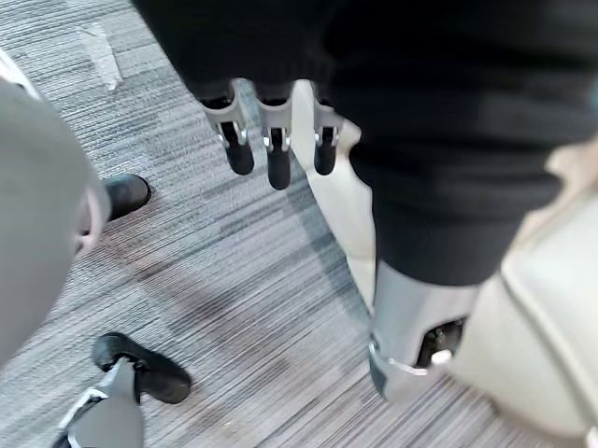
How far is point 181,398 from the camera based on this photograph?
0.552 m

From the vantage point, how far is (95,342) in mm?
517

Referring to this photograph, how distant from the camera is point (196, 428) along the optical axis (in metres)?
0.564

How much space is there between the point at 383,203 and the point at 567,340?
1.176 ft

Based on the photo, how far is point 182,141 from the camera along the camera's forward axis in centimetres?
57.5

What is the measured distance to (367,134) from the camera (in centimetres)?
6.4

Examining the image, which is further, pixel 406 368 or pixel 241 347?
pixel 241 347

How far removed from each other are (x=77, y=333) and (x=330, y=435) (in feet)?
1.876

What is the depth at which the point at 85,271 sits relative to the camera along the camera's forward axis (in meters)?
0.516

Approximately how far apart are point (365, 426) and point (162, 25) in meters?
0.842

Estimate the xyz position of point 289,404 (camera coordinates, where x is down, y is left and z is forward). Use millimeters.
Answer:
(386, 43, 633)

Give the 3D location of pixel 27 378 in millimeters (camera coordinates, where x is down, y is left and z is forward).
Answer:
(255, 484, 484)

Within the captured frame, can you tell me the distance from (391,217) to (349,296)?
662 mm

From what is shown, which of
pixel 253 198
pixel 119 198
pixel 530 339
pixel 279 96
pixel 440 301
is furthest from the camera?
pixel 253 198

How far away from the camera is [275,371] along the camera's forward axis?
24.68 inches

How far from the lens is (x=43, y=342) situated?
19.51 inches

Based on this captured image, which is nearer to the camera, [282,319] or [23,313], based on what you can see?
[23,313]

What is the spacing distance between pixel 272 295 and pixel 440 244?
599 mm

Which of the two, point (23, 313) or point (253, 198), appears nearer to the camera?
point (23, 313)

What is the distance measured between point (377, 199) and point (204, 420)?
66.9cm

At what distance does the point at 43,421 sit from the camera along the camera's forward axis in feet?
1.592

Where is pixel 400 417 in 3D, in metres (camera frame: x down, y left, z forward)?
(0.479, -0.235, 0.734)

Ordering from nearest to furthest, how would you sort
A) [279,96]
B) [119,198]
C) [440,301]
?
[440,301]
[279,96]
[119,198]
